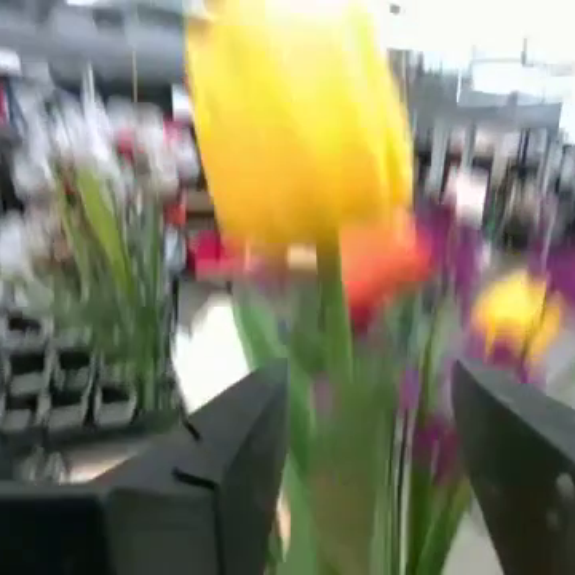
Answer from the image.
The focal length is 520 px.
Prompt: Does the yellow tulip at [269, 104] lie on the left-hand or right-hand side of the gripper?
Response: Left.

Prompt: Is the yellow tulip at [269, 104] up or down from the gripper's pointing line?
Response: Up.

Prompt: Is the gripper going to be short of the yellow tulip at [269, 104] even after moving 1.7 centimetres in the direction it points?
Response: Yes.

